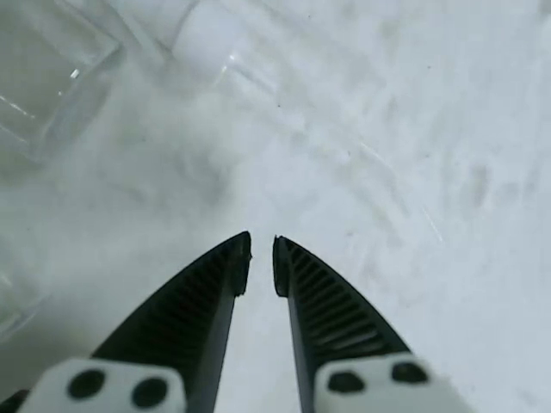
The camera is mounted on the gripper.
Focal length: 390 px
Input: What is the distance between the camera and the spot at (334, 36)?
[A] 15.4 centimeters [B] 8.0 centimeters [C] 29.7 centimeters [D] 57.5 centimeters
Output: A
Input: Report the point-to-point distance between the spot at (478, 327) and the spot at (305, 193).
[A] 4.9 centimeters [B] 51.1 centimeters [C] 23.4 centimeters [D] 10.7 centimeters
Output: D
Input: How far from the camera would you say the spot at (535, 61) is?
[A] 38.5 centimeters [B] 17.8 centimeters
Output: B
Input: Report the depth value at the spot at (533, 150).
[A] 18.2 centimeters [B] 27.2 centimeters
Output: A
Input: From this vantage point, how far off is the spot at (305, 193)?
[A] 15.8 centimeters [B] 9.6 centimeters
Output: A
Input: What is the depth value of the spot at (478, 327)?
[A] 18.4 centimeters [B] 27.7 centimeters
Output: A
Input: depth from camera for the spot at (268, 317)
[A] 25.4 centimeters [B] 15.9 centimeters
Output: B
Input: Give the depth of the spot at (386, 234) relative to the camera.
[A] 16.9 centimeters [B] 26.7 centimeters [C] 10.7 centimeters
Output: A
